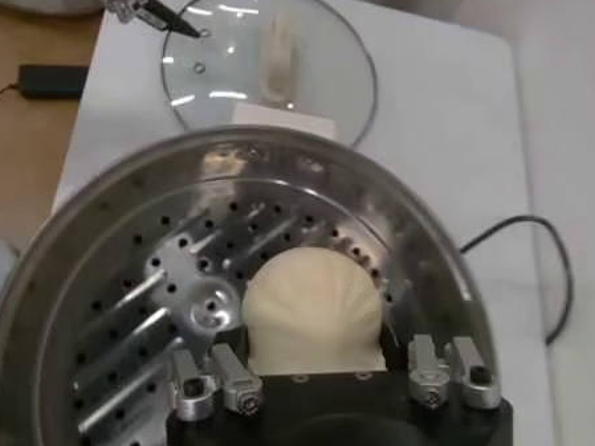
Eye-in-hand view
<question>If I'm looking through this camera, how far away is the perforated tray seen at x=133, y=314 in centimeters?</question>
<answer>30.8 centimetres.</answer>
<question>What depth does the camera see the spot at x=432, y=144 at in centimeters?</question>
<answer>57.5 centimetres.</answer>
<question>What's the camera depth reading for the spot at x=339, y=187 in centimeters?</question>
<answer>33.6 centimetres.</answer>
